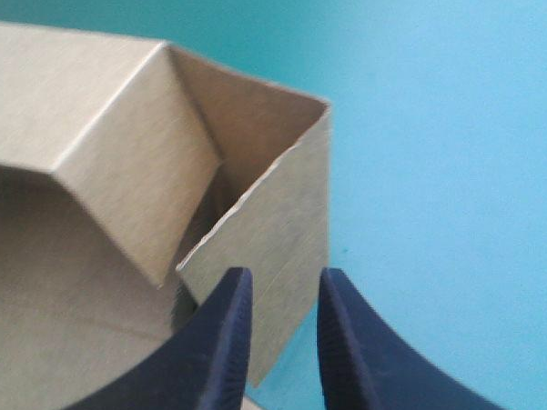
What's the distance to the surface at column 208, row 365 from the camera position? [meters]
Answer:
around 0.08 meters
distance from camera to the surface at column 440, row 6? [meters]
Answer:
around 0.43 meters
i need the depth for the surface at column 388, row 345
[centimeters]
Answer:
around 8 centimeters
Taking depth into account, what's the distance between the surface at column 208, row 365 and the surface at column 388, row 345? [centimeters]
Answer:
around 3 centimeters
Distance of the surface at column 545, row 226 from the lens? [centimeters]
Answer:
around 34 centimeters
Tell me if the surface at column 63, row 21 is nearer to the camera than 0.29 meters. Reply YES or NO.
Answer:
NO
